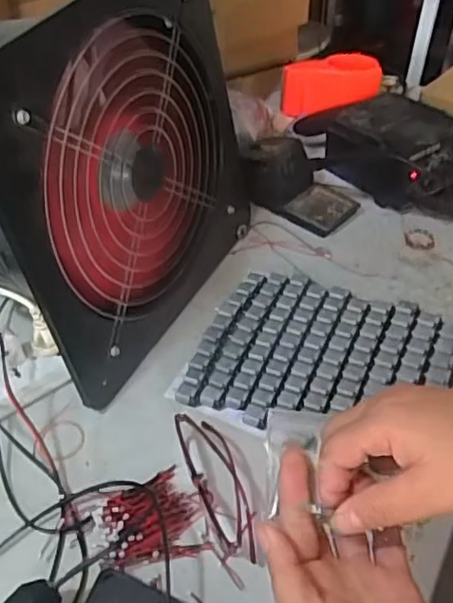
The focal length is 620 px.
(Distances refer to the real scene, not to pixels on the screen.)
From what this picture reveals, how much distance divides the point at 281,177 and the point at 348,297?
0.194 meters

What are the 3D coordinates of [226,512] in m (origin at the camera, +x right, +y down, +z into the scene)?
(-0.002, 0.184, 0.552)

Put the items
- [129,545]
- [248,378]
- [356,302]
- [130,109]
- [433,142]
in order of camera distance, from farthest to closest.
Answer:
[433,142], [356,302], [248,378], [130,109], [129,545]

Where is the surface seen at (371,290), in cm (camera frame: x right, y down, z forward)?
(15.7, -1.3, 72.5)

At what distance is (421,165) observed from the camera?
0.781 metres

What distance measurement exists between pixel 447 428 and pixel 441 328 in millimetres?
365

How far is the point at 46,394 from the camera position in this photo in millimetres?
621

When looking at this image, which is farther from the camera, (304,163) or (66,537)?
(304,163)

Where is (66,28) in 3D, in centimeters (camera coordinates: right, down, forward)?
(-12.5, -21.1, 47.0)

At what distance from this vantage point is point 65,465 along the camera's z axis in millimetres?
578

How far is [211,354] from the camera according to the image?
0.653 m

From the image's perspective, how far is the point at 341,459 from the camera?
0.347m

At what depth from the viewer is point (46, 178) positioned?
48.3 centimetres

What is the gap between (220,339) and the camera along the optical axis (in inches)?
26.23

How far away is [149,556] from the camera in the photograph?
0.511 m

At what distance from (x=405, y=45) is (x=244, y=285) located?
2.295 metres

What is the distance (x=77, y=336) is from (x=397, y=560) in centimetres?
32.7

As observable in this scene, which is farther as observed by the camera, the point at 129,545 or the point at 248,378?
the point at 248,378

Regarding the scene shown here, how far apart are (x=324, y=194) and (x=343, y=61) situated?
245 mm

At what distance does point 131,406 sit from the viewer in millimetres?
620

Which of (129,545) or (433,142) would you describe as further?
(433,142)

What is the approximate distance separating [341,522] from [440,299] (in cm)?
42.9

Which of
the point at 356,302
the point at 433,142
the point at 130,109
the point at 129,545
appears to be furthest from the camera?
the point at 433,142
